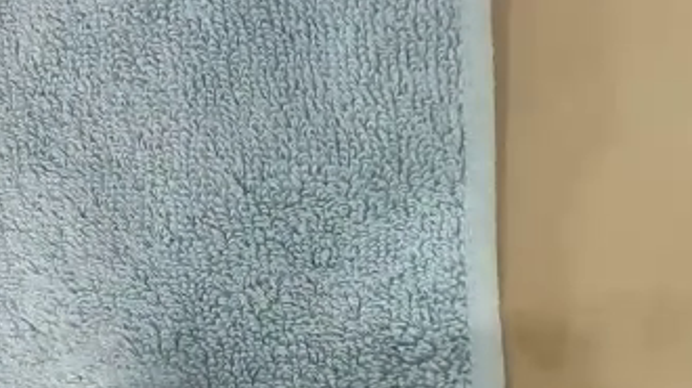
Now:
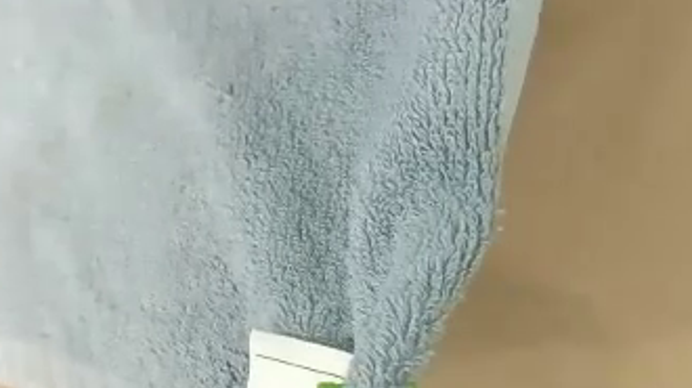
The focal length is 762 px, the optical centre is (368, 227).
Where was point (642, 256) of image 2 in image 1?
[510, 328]
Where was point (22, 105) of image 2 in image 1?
out of view
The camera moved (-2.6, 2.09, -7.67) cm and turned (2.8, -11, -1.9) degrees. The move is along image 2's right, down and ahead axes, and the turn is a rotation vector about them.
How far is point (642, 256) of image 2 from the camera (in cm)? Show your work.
Match in image 1: (510, 328)
Lens distortion: too large to triangulate
Depth by eye ≈ 22.2 cm
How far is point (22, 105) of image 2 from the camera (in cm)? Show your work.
Match in image 1: out of view, so can't triangulate
Depth by eye ≈ 24.7 cm
